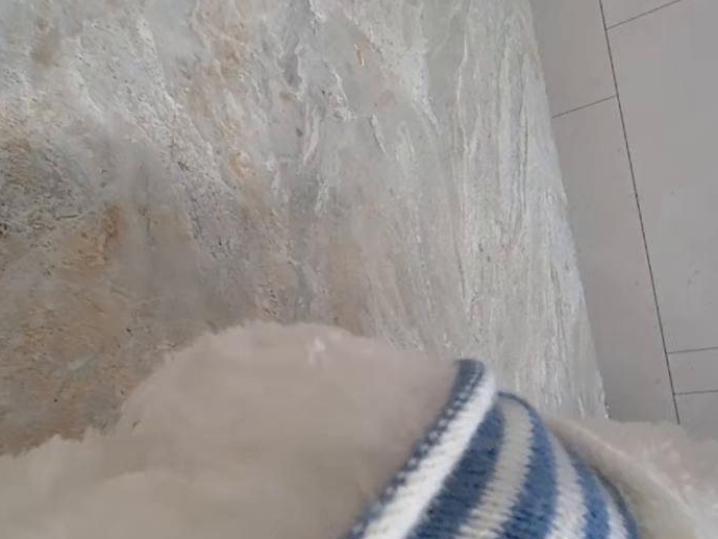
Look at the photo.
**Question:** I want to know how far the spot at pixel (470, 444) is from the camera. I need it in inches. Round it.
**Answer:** That's 5 inches.

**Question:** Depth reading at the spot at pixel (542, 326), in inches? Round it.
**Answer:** Around 24 inches.

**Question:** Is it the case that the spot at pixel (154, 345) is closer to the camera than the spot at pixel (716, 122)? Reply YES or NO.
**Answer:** YES.

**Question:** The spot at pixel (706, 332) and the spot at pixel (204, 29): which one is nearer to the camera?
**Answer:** The spot at pixel (204, 29) is closer to the camera.

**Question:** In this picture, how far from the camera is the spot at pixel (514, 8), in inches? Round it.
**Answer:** Roughly 26 inches from the viewpoint.

